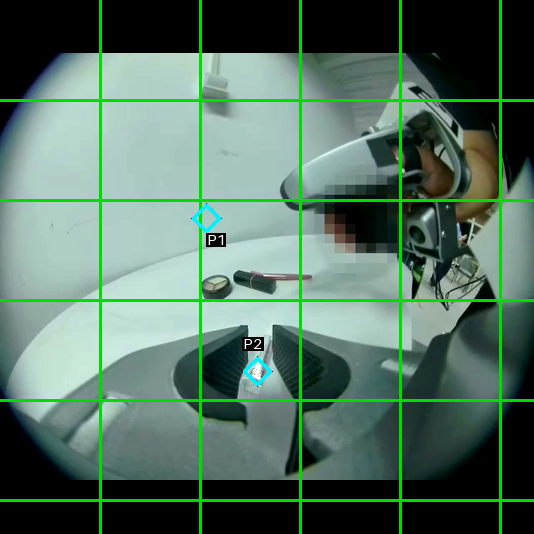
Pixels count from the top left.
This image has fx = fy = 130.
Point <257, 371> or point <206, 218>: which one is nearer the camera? Point <257, 371>
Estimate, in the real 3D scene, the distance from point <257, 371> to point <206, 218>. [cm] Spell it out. Forty-one centimetres
